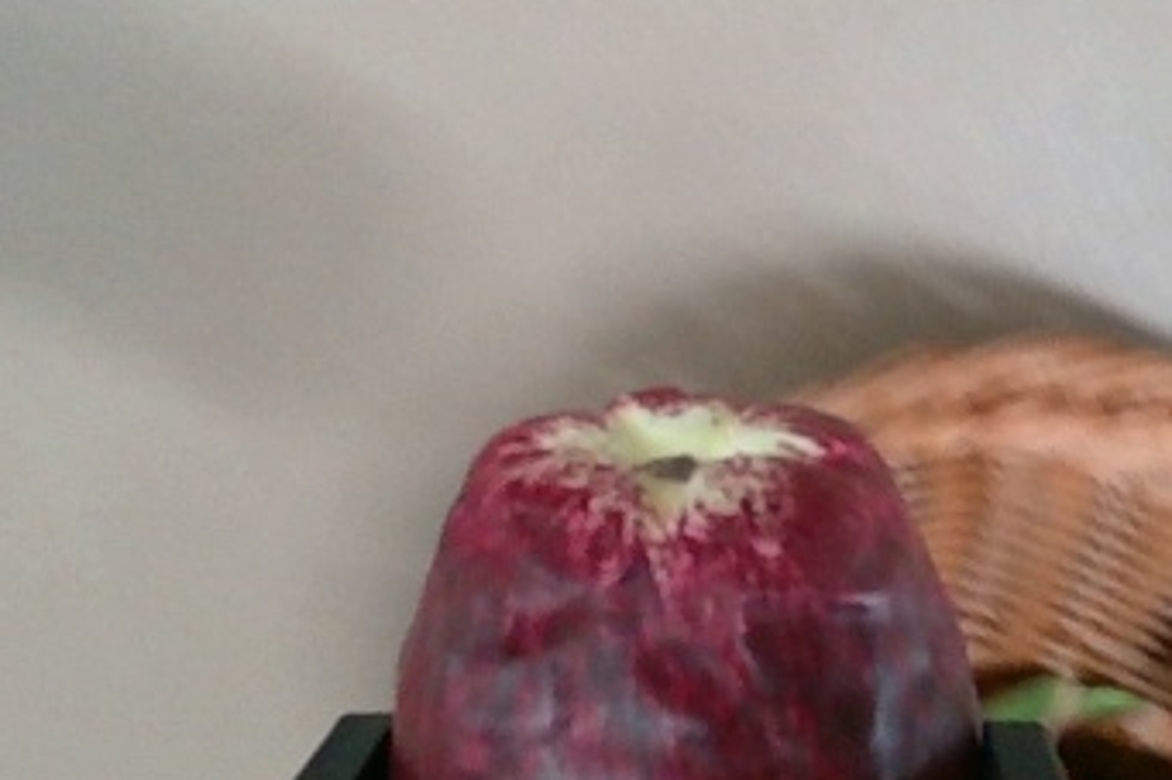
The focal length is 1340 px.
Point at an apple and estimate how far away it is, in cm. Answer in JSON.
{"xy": [689, 726], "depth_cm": 12.5}
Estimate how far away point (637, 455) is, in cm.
14.1
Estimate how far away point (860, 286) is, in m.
0.34
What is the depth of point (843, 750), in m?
0.13
